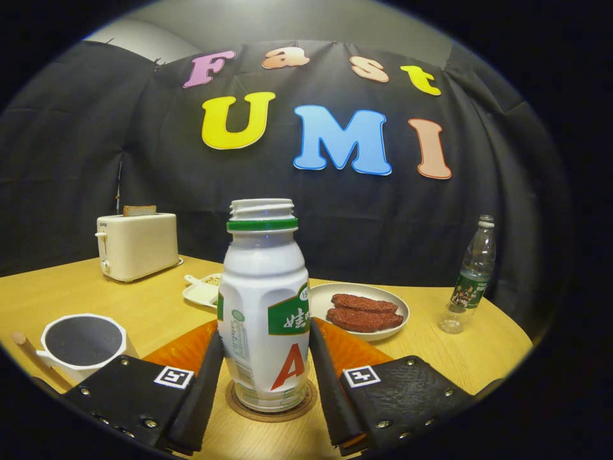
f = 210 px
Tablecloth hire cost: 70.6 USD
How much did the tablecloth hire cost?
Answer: The tablecloth hire cost 70.6 USD.
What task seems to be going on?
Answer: Gripping a white bottle
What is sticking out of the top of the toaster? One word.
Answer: Bread
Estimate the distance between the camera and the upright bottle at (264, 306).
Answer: 9.4 cm
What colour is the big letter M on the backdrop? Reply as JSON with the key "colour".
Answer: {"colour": "blue"}
